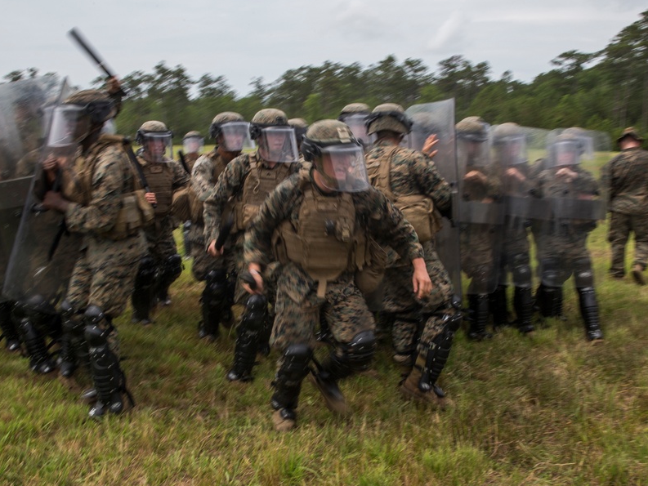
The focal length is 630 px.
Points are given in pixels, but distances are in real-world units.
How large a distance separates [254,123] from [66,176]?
6.06ft

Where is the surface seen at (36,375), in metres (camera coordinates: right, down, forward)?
(-2.29, 1.05, 4.87)

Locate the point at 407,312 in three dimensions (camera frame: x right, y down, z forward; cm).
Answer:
(68, 57, 516)

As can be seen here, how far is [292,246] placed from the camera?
13.3 ft

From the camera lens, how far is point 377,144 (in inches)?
204

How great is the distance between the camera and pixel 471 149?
5.58 metres

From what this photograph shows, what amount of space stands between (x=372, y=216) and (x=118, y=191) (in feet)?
5.58

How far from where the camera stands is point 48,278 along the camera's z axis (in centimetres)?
449

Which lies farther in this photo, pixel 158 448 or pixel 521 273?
pixel 521 273

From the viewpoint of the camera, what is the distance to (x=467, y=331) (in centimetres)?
630

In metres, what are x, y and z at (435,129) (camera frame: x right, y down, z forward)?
(0.94, -0.97, 5.42)

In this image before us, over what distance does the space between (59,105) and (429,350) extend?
310cm

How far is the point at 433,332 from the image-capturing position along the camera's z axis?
4.71 meters

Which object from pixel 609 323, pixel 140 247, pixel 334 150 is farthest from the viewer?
pixel 609 323

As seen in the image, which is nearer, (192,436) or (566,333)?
(192,436)

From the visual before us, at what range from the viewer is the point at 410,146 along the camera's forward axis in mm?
5693

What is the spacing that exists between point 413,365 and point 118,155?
8.57 feet

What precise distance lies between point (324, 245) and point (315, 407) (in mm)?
1329

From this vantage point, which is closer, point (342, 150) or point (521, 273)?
point (342, 150)

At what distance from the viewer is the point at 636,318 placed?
21.5 ft

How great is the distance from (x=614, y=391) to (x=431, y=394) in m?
1.37

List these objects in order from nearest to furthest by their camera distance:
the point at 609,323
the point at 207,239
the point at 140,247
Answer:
the point at 140,247 → the point at 207,239 → the point at 609,323

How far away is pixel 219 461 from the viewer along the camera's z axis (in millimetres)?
3664
